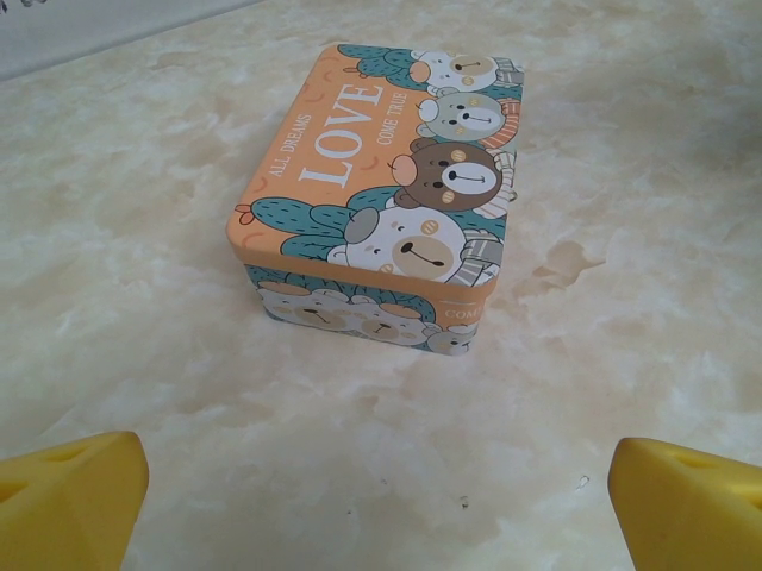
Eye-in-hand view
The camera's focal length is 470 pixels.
How far away from the fingertips is the box lid located at [382, 183] (inches)? Leave out the unit.
6.5
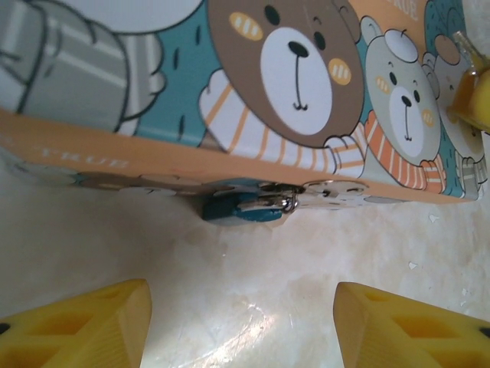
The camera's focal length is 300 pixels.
How far away from the fingertips is the box located at [272, 109] (inches)? Leave out the unit.
2.3
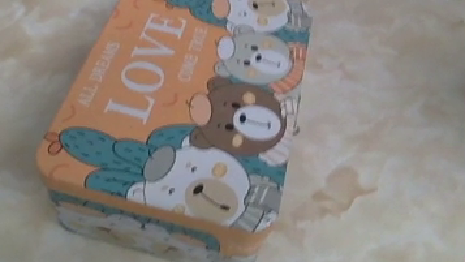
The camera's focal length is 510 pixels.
How far away from the fingertips is the box lid located at [175, 127] (inches)? Leave out the unit.
7.5
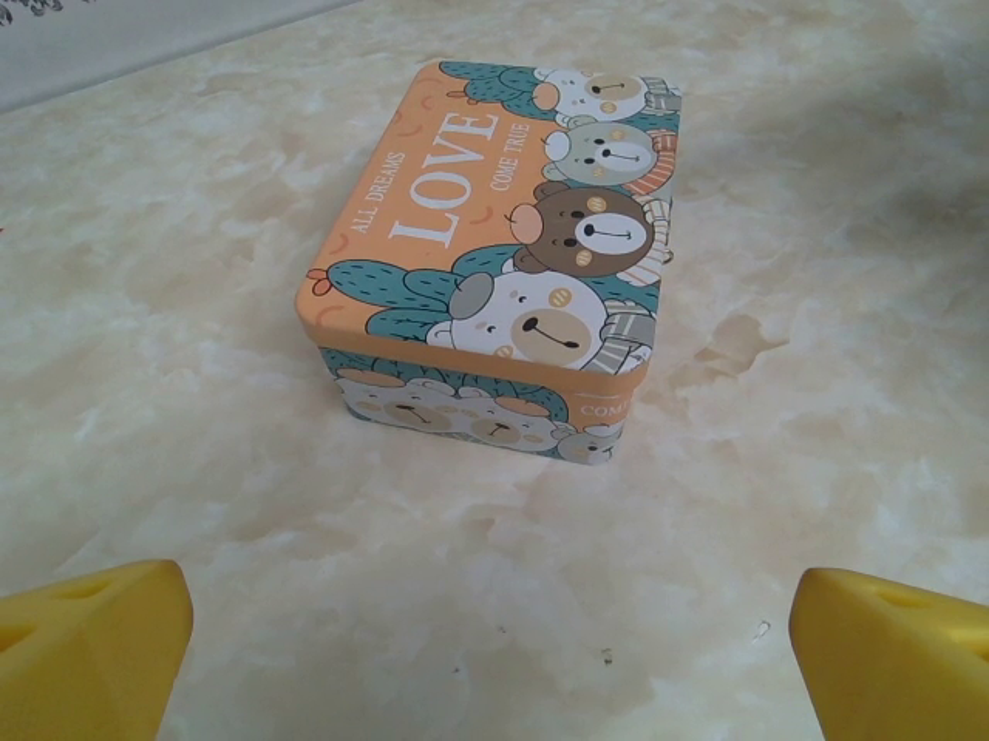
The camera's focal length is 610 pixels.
How far away from the fingertips is the box lid located at [496, 246] (inches)? Leave out the unit.
6.3
